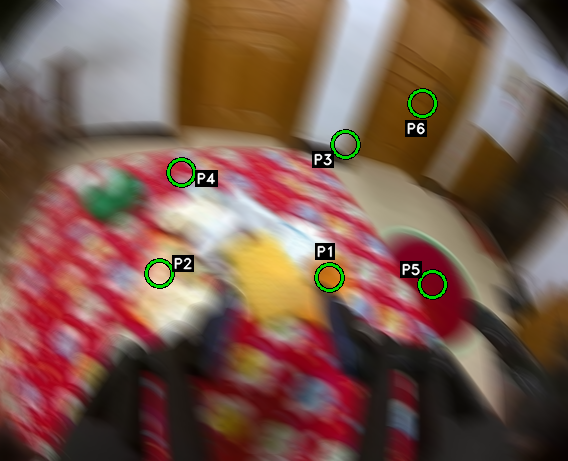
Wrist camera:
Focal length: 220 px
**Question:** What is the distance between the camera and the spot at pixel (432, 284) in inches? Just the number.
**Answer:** 15.7

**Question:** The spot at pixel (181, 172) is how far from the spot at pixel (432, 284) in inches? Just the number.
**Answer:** 21.6

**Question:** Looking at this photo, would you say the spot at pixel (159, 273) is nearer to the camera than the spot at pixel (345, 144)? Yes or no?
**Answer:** yes

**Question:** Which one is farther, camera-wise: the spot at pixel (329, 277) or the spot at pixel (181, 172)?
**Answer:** spot at pixel (181, 172)

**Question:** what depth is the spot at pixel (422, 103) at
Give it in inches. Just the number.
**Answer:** 53.9

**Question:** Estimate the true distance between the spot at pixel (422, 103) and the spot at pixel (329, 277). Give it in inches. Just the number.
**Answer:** 80.9

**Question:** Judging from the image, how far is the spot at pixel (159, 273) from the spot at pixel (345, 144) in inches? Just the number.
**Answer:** 64.0

